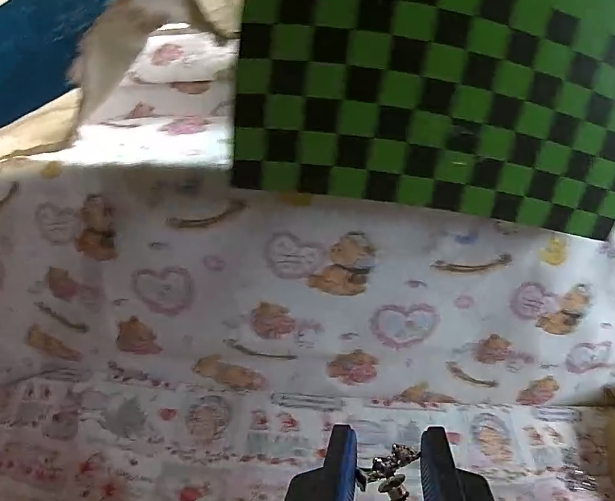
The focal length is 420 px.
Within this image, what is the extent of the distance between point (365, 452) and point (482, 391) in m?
0.090

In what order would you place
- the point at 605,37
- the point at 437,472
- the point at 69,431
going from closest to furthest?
the point at 437,472 < the point at 605,37 < the point at 69,431

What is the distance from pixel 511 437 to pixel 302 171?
20.2 centimetres

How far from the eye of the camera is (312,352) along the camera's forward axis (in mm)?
227

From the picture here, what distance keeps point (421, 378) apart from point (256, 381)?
100 millimetres

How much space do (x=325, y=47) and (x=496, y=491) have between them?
22.9 cm

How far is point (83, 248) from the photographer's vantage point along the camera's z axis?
0.201m

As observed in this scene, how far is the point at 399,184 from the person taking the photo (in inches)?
6.12

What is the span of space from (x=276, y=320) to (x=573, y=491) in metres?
0.202

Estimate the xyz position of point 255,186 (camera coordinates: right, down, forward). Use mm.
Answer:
(-20, -25, 160)

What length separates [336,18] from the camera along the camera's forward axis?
0.124 metres

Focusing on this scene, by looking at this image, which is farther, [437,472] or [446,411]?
[446,411]

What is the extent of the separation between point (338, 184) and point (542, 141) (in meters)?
0.080

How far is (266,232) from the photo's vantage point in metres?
0.191

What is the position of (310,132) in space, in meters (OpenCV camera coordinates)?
(0.000, -0.043, 0.147)

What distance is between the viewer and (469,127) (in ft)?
0.458

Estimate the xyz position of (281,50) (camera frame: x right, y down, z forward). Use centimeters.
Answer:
(-1.1, -6.9, 13.2)

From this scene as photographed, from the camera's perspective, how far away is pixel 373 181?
156 mm

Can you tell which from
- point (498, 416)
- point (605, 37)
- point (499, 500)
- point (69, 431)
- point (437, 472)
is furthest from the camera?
point (498, 416)

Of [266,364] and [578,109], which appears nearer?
[578,109]

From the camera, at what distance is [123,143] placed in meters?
0.205

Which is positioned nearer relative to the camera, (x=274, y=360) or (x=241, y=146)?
(x=241, y=146)

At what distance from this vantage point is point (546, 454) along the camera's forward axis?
0.203 meters
